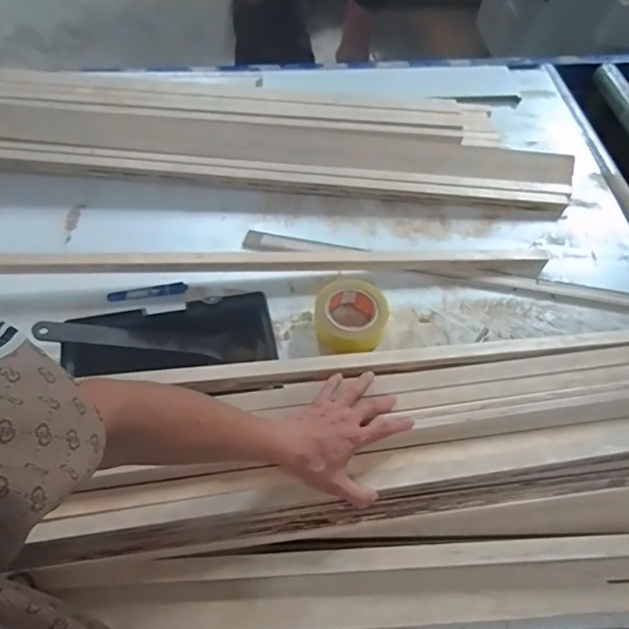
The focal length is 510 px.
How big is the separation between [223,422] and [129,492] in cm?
18.6

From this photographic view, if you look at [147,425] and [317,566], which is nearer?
[147,425]

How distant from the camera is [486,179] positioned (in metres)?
1.04

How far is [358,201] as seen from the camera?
104.1 cm

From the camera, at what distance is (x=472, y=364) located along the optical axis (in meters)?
0.72

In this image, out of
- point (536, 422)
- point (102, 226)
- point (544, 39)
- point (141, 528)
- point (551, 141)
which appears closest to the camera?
point (141, 528)

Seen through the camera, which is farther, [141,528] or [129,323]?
[129,323]

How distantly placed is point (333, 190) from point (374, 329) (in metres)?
0.35

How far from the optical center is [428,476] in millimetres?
625

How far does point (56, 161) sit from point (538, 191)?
96.8 centimetres

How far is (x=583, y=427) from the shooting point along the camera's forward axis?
0.68 metres

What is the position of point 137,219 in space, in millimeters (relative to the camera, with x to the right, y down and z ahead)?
(-353, -189, 1013)

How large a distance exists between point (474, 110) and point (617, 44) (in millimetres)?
834

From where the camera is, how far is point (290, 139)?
1.06 meters

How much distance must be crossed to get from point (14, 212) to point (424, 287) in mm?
820

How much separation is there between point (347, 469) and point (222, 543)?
0.557 feet

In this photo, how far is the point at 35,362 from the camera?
332 millimetres

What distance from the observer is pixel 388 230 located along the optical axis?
100.4 centimetres

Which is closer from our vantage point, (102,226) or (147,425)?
(147,425)

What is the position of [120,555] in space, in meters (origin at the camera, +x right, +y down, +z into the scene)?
(-0.220, 0.273, 0.568)

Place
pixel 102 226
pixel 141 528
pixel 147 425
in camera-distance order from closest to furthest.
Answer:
pixel 147 425, pixel 141 528, pixel 102 226

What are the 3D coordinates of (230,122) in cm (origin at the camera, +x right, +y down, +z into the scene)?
(-17.5, -39.9, 106.6)

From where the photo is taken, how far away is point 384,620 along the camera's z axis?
58.8cm
